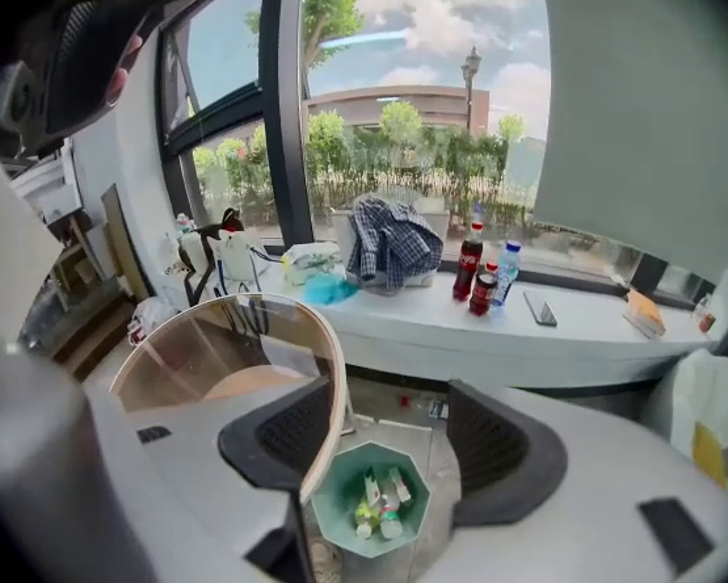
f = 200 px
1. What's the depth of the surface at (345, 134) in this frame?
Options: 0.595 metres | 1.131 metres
0.595 metres
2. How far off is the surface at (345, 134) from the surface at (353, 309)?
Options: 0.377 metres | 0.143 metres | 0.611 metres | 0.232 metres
0.611 metres
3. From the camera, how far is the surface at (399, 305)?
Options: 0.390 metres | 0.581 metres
0.581 metres
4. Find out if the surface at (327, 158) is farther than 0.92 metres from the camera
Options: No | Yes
No
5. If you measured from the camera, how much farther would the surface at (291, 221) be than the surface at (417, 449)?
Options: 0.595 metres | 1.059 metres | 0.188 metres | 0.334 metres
0.188 metres
